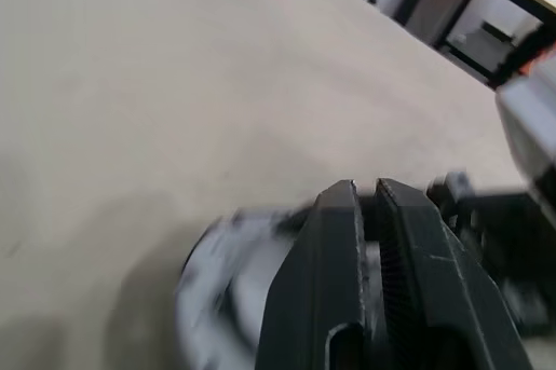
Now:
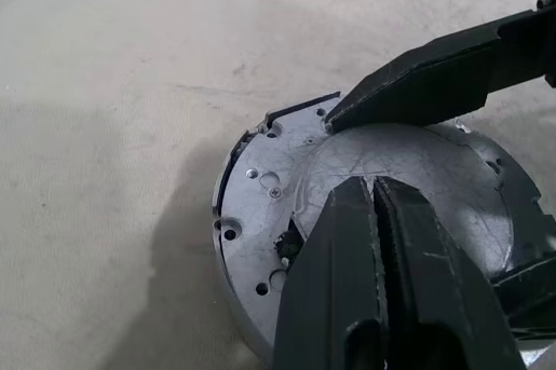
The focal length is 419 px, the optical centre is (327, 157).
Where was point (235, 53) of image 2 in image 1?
[231, 161]
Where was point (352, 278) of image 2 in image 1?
on the gripper
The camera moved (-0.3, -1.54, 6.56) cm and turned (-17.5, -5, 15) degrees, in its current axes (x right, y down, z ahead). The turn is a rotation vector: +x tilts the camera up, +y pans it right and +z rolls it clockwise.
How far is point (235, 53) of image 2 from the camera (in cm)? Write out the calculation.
Same point in image 1: (231, 161)
Lens distortion: small
Corrected for the turn = (231, 161) rotated by (17.5, 5, -15) degrees = (253, 53)
Parallax in x = 253 − 235 = 18 px
Pixels from centre = 253 − 327 = -74 px
Depth = (focal length × move right − pixels from centre × move ahead) / parallax = (419 × (-0.3) − (-74) × 6.56) / 18 = (-125.7 − (-485.44)) / 18 = 359.74 / 18 = 20.0 cm
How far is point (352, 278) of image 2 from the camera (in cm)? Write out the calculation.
Same point in image 1: it moves with the camera, so can't triangulate
Depth ≈ 6.2 cm
